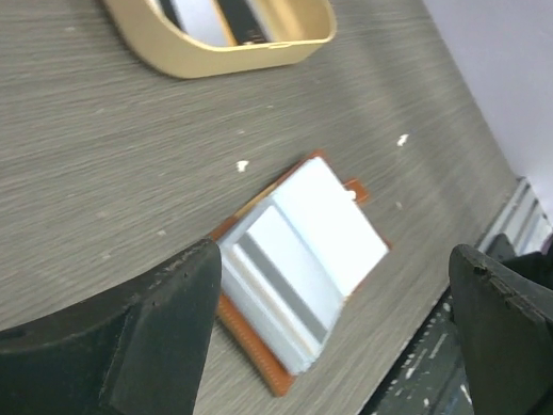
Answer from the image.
* **farther target (point (113,81), point (64,315)):** Point (113,81).
* **camera-nearest of point (217,398) and point (329,79):** Point (217,398).
* **camera depth of point (443,213):** 49.7 cm.
* **point (343,138) depth value:** 42.1 cm.
* **point (343,138) ↔ point (329,79) distance:** 6.4 cm.
